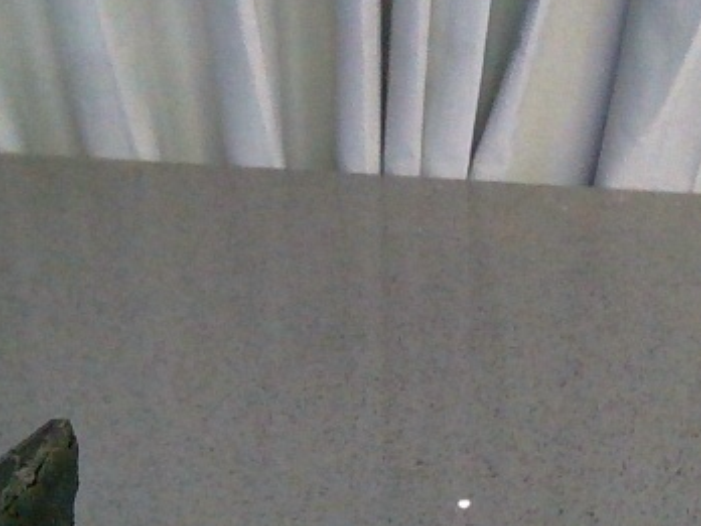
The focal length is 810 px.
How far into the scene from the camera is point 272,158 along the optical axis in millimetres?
713

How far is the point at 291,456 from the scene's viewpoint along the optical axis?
1.372 feet

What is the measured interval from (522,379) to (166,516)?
8.28 inches

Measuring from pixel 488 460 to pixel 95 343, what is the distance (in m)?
0.26

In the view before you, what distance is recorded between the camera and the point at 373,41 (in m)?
0.62

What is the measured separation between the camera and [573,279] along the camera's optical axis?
54.9 centimetres

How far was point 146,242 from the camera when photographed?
61.1 cm

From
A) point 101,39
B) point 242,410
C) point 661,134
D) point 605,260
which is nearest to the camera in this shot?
point 242,410

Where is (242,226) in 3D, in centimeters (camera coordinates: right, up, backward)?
(-8.4, 2.8, -62.9)

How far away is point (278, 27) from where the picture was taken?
25.79 inches

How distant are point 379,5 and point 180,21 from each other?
17.3 centimetres

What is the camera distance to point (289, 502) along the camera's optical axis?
0.39 meters

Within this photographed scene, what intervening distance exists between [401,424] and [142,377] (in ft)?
0.52

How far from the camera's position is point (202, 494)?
0.40 metres

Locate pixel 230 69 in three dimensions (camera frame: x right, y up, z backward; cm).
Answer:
(-10.0, 16.1, -66.7)

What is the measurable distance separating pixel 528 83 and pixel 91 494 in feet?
1.40

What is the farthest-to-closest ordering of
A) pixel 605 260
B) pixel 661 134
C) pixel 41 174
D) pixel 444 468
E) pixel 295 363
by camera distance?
pixel 41 174 > pixel 661 134 > pixel 605 260 > pixel 295 363 > pixel 444 468

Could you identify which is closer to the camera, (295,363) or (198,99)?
(295,363)

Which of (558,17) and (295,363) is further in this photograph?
(558,17)

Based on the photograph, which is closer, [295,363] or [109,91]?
[295,363]

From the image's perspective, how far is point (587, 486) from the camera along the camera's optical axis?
0.39 m

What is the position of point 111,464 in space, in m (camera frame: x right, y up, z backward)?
(-0.125, -0.106, -0.417)

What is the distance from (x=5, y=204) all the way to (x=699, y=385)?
0.55 meters
